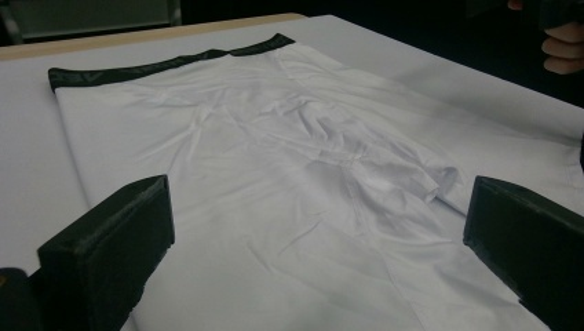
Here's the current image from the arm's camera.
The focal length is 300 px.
(1) Could you check which is nearer to the camera, the surface at (281, 47) or the surface at (205, 287)?
Solution: surface at (205, 287)
(2) From where the camera stands, is the surface at (232, 130) or the surface at (386, 213) closer?
Solution: surface at (386, 213)
(3) How far away does the surface at (368, 182) sit from the point where this was shot in centimetres? Leave out the unit.
Solution: 23.7
(4) How much distance separates the camera from the surface at (541, 282) in centimetres? Leave out the unit.
Solution: 6.4
(5) What is the distance between the camera and the surface at (503, 243) in centimetres? Leave out the unit.
Solution: 7.1
